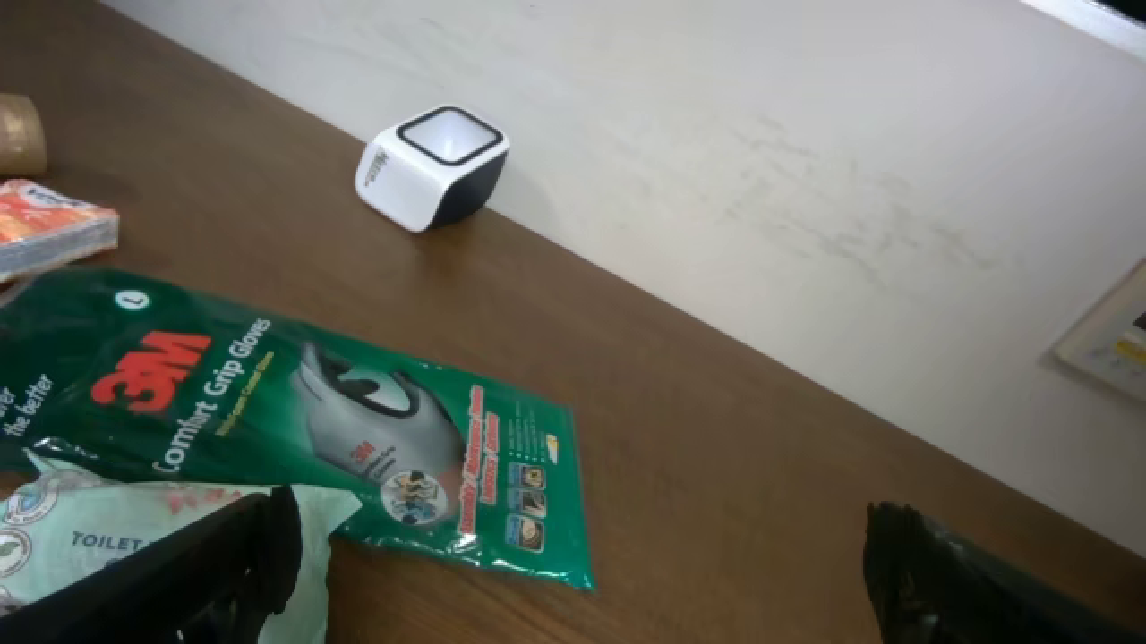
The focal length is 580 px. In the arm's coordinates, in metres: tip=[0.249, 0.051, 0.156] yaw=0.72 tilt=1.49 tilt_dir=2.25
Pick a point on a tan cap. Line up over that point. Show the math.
Tan cap: at (25, 145)
Going straight down, the gripper lands: below the image
Gap right in the image ≈ -0.304 m
Gap up in the image ≈ 0.289 m
Image right, in the arm's axes = (cos(yaw), sin(yaw)) = (cos(0.72), sin(0.72)) = (0.752, 0.659)
Image up, in the arm's axes = (-sin(yaw), cos(yaw)) = (-0.659, 0.752)
Move = gap right × image right + gap up × image up = -0.304 × (0.752, 0.659) + 0.289 × (-0.659, 0.752) = (-0.419, 0.017) m
Target = tip + move = (0.249, 0.051) + (-0.419, 0.017) = (-0.170, 0.068) m
Length of the move = √((-0.419)² + 0.017²) = 0.419 m
Lined up already (within 0.02 m)? 0.419 ≥ 0.02, so no
